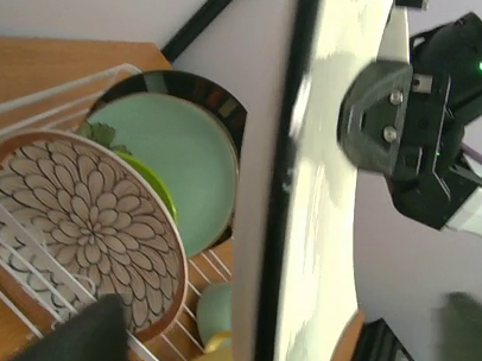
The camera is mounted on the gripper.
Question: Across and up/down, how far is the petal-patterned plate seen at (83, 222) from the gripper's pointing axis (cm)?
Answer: 17.2 centimeters to the left / 15.4 centimeters down

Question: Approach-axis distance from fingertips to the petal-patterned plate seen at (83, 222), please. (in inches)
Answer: about 10.6 inches

